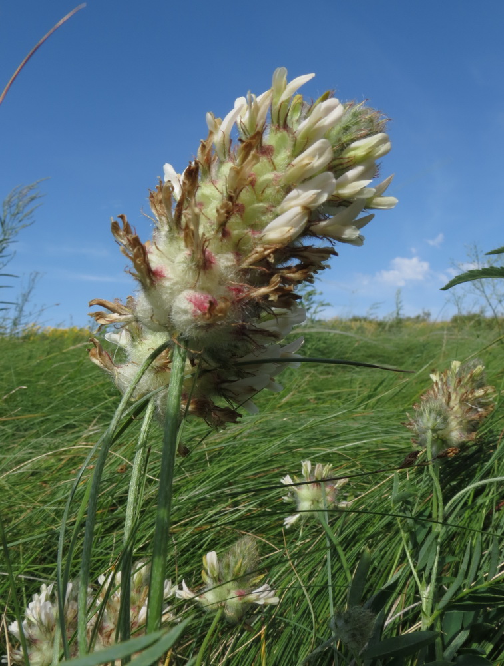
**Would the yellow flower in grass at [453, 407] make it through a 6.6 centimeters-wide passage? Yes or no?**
yes

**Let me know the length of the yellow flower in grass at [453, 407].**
4.9 centimeters

